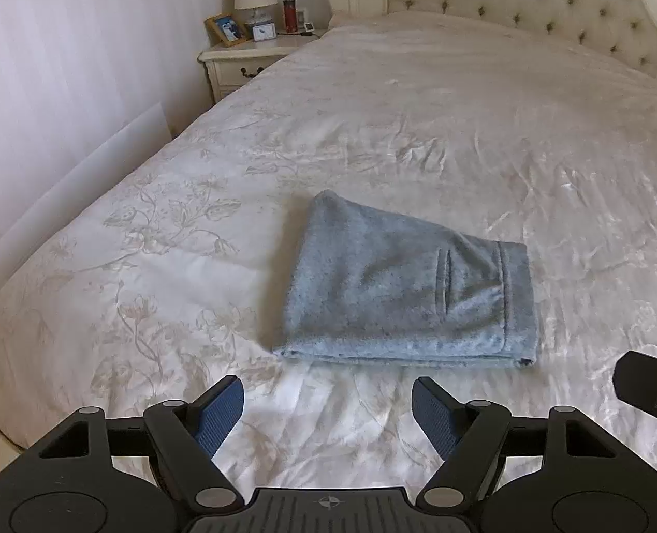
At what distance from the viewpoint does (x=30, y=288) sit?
0.468m

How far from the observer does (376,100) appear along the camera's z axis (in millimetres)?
861

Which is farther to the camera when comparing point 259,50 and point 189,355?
point 259,50

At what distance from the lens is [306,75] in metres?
0.978

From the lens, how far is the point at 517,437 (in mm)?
82

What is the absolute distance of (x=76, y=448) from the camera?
0.241 feet

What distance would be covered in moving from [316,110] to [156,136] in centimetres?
94.6

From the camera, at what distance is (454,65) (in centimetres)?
101.2

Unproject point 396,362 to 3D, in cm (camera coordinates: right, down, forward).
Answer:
(7.2, 10.1, 39.0)

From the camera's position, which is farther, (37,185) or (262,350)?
(37,185)

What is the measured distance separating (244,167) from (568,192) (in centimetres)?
59.6

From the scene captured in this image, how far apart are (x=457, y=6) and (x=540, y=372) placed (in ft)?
5.298

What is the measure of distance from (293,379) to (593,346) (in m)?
0.362

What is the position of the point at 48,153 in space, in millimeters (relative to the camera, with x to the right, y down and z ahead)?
(-943, -402, 1000)

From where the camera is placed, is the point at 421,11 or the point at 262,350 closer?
the point at 262,350

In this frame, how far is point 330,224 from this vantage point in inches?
20.78

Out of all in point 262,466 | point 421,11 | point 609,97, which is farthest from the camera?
point 421,11

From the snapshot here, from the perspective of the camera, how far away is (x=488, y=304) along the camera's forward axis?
396mm

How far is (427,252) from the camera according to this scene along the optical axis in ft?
1.540

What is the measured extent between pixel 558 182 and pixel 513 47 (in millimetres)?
868

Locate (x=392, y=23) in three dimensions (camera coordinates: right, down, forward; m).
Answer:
(0.255, -0.999, 1.320)

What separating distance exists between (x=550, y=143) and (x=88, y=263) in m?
0.916

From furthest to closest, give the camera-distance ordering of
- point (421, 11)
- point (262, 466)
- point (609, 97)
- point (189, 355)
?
point (421, 11) → point (609, 97) → point (189, 355) → point (262, 466)
